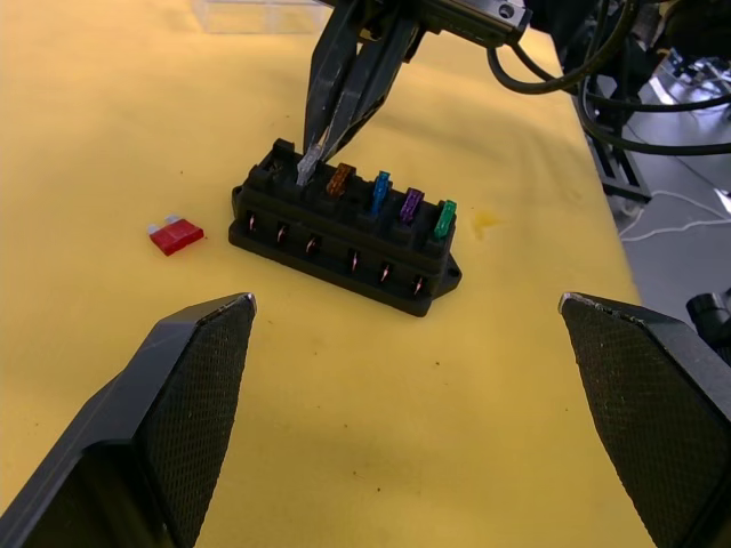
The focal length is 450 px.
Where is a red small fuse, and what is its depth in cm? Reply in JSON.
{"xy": [178, 233], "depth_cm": 19.8}
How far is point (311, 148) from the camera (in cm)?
19.1
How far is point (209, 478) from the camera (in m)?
0.075
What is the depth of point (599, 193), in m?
0.299
